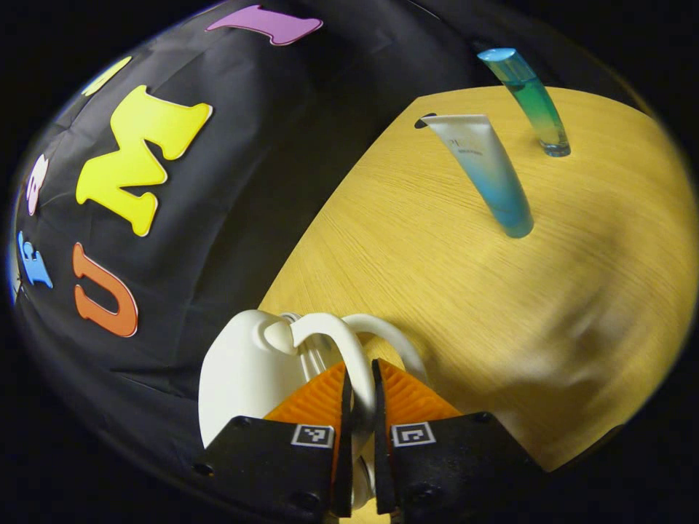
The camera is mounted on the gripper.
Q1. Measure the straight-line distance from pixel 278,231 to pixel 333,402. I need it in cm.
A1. 50.6

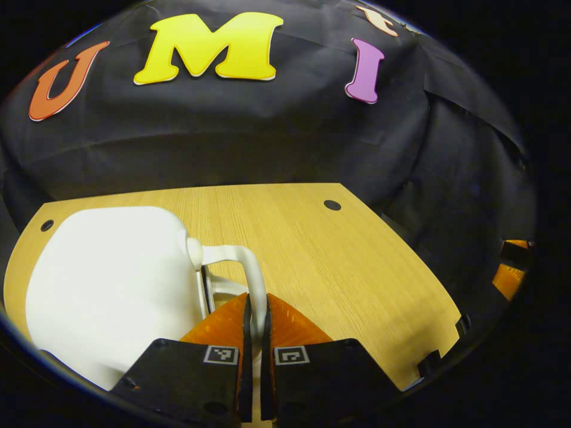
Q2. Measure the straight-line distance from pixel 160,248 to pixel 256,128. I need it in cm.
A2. 43.6

